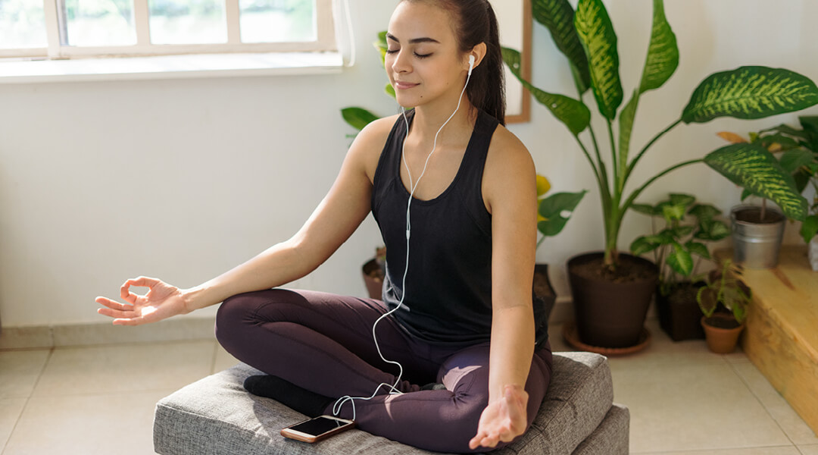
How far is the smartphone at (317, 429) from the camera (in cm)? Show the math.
Opposite edges: (280, 434), (354, 424)
Actual size parallel to the image plane ≈ 14.1 cm
Size in pixels = √((354 − 280)² + (434 − 424)²) = 75 px
Focal length ≈ 840 px
Distance = focal length × actual size / size in pixels = 840 × 14.1 / 75 = 157.9 cm
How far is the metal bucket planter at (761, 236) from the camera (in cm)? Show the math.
Opposite edges: (757, 205), (757, 269)
Actual size parallel to the image plane ≈ 20.2 cm
Size in pixels = 269 − 205 = 64 px
Distance = focal length × actual size / size in pixels = 840 × 20.2 / 64 = 265.1 cm
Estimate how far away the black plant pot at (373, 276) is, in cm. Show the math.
Opposite edges: (369, 259), (378, 300)
Actual size parallel to the image plane ≈ 13.1 cm
Size in pixels = √((378 − 369)² + (300 − 259)²) = 42 px
Distance = focal length × actual size / size in pixels = 840 × 13.1 / 42 = 262.0 cm
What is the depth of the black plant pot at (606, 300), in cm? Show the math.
Opposite edges: (619, 253), (619, 348)
Actual size parallel to the image plane ≈ 29.8 cm
Size in pixels = 348 − 253 = 95 px
Distance = focal length × actual size / size in pixels = 840 × 29.8 / 95 = 263.5 cm
